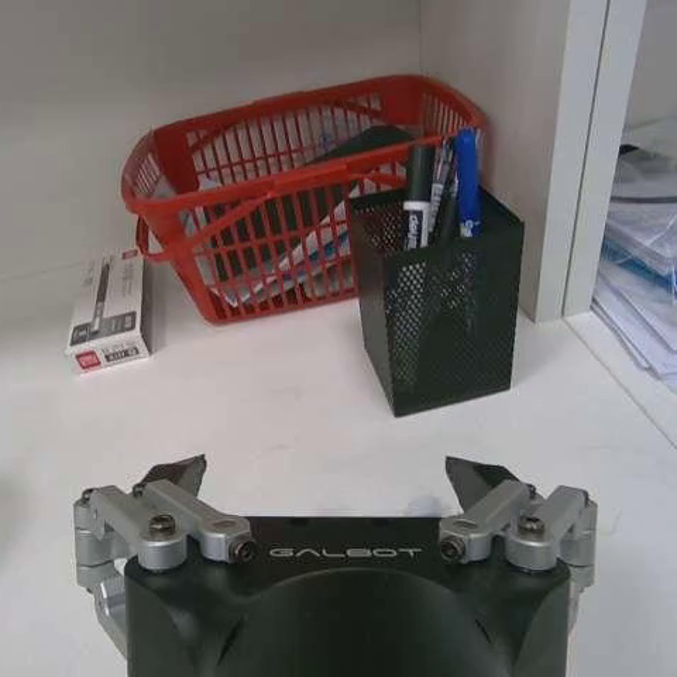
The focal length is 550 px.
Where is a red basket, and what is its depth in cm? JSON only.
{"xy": [277, 184], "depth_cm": 33.5}
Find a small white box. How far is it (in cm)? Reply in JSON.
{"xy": [109, 310], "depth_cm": 43.5}
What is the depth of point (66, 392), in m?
0.401
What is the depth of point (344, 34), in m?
0.466
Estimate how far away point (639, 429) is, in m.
0.291
